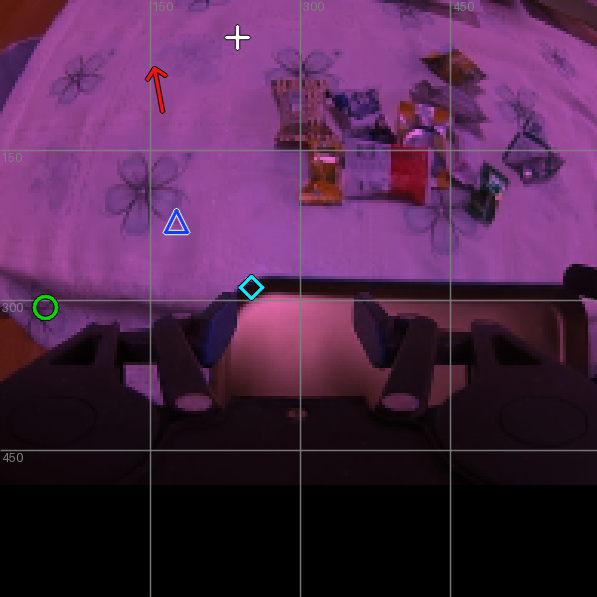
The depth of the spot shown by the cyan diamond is 23 cm.
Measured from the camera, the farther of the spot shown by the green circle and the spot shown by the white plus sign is the spot shown by the white plus sign.
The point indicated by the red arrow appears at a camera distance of 31 cm.
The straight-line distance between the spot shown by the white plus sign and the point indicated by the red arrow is 10 cm.
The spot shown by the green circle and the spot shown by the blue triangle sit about 18 cm from each other.
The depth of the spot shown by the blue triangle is 27 cm.
